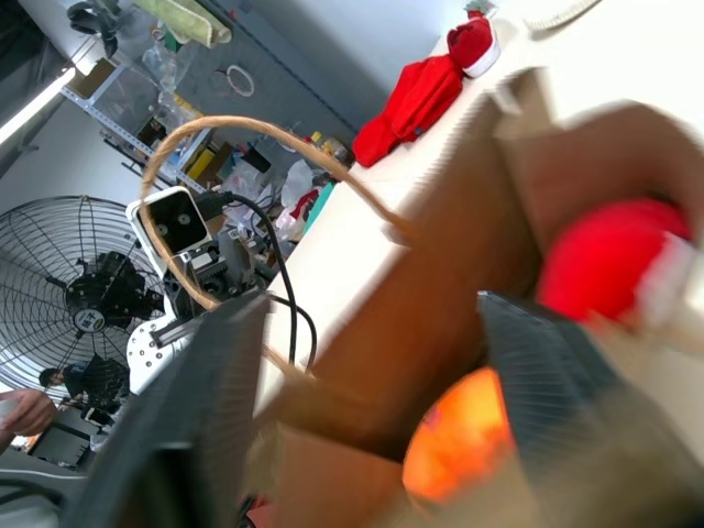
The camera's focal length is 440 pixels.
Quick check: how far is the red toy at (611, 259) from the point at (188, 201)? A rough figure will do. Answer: About 26 cm
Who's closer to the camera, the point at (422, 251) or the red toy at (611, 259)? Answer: The red toy at (611, 259)
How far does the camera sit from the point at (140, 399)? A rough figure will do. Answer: About 7 cm
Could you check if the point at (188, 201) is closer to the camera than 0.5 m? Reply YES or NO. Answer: YES
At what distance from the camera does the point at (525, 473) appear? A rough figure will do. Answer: About 8 cm
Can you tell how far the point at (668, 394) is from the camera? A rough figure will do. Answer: About 17 cm
